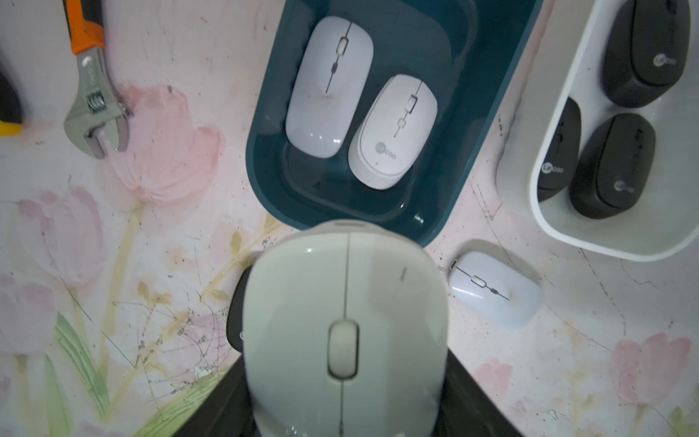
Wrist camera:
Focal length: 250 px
the white mouse at [333, 71] span across - 5.6 centimeters
the white mouse at [333, 71] ↔ the white box at [569, 61] distance - 17.6 centimeters
